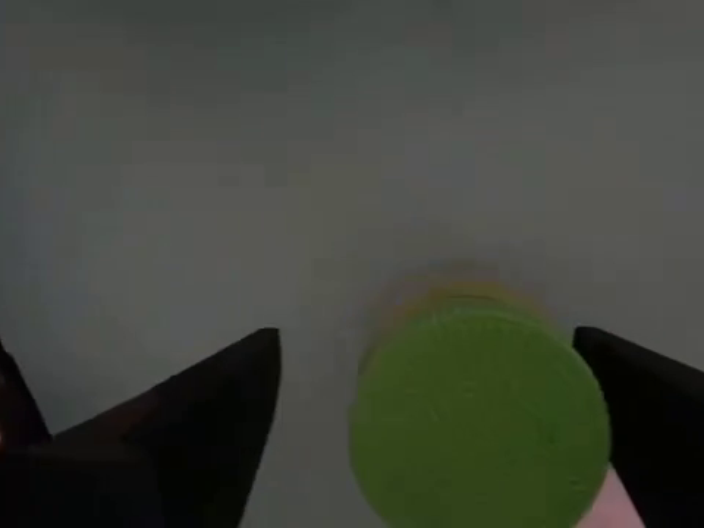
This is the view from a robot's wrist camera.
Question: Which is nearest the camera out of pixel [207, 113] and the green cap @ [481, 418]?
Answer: The green cap @ [481, 418] is nearer.

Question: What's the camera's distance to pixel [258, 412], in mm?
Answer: The depth is 93 mm.

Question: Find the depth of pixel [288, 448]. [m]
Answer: It's roughly 0.166 m from the lens.

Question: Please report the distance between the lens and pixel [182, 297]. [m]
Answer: Maybe 0.169 m.

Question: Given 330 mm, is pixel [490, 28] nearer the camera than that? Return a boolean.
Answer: True

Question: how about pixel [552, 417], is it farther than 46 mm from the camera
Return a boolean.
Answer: True

